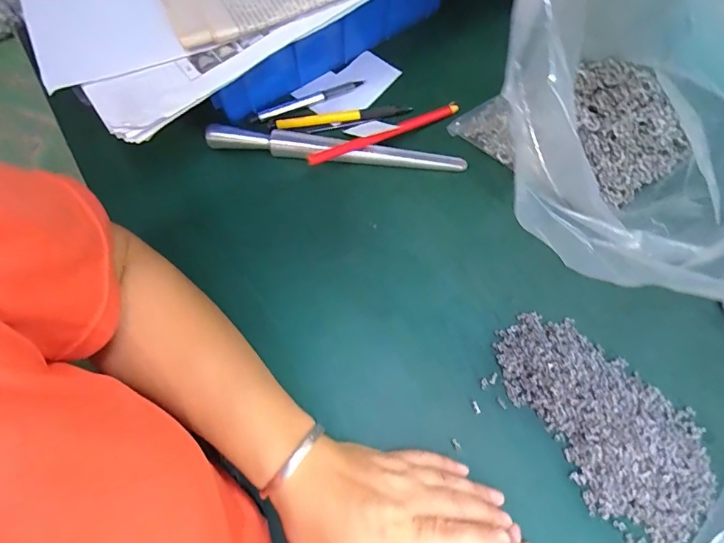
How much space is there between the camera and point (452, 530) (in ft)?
0.845

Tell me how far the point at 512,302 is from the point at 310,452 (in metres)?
0.206

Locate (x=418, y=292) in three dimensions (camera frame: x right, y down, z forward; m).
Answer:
(0.050, 0.019, 0.364)

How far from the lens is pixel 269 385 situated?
0.285m

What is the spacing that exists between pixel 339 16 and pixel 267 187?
0.156 m

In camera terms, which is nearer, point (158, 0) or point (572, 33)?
point (572, 33)

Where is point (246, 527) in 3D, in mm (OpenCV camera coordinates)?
(-77, 170, 274)

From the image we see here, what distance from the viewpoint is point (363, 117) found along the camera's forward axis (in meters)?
0.407

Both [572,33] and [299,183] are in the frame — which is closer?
[572,33]

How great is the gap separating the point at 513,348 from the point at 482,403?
0.169 feet

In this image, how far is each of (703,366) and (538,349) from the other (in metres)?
0.138

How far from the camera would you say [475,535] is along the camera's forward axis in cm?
26.0

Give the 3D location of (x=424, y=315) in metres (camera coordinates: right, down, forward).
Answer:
(0.055, 0.038, 0.358)

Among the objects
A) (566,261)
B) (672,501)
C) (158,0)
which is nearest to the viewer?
(566,261)

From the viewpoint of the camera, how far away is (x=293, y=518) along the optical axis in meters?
0.244

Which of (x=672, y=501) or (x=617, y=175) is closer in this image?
(x=672, y=501)

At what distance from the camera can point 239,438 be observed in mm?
266

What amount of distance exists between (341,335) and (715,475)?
30.5 centimetres

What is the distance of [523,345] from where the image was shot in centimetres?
33.4

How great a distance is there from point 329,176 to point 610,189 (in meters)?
0.261

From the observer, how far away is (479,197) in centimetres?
38.4

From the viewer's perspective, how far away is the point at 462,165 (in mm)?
390

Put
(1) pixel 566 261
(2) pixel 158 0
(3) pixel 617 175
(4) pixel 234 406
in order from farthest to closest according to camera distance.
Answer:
1. (2) pixel 158 0
2. (3) pixel 617 175
3. (4) pixel 234 406
4. (1) pixel 566 261
